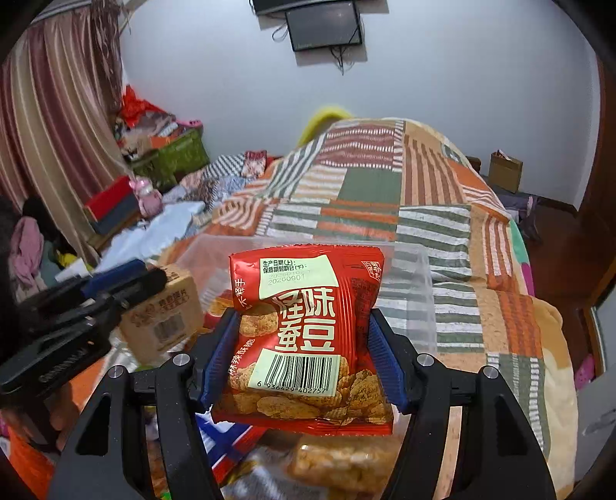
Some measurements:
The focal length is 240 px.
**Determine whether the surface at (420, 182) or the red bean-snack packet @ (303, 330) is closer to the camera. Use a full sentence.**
Of the surface at (420, 182) and the red bean-snack packet @ (303, 330), the lower depth value goes to the red bean-snack packet @ (303, 330).

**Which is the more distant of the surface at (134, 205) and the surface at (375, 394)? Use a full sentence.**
For the surface at (134, 205) versus the surface at (375, 394), the deeper object is the surface at (134, 205).

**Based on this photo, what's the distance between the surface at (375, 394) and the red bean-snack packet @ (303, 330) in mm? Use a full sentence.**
The distance of the surface at (375, 394) from the red bean-snack packet @ (303, 330) is about 43 millimetres.

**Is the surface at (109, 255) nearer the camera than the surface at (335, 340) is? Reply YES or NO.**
NO.

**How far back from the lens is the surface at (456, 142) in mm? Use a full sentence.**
From the lens, the surface at (456, 142) is about 1151 millimetres away.

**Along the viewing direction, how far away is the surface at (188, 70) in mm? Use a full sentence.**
Seen from the camera, the surface at (188, 70) lies at a depth of 1198 millimetres.

